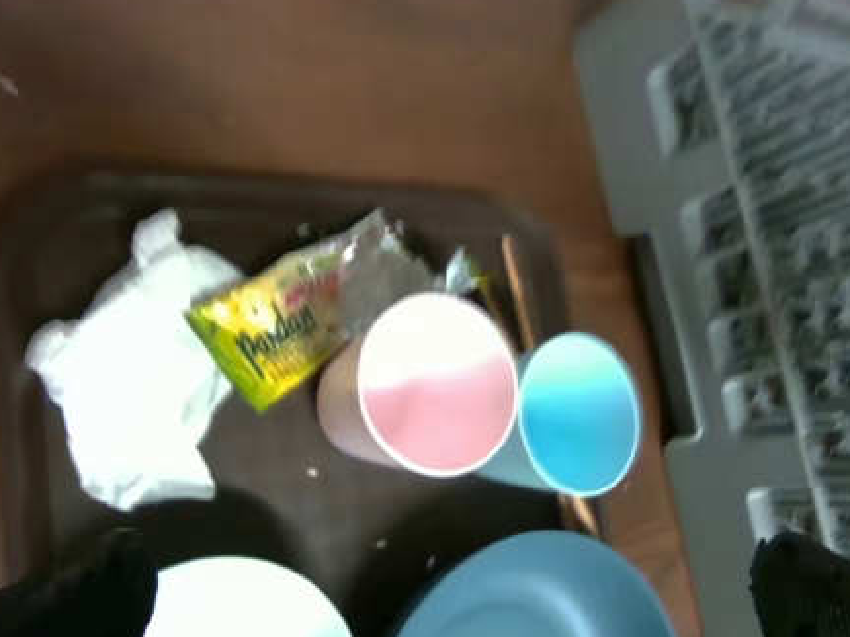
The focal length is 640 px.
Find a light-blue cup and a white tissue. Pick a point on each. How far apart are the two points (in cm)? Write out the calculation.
Light-blue cup: pixel (569, 448), depth ≈ 32.8 cm
White tissue: pixel (127, 370), depth ≈ 26.5 cm
Offset across the image ≈ 20.1 cm
Depth offset = 32.8 − 26.5 = 6.3 cm
Straight-line distance = √(offset across the image² + depth offset²) = √(20.1² + 6.3²) = 21.1 cm
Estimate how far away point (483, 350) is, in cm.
28.9
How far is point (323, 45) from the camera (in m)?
0.371
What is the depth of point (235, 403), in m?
0.303
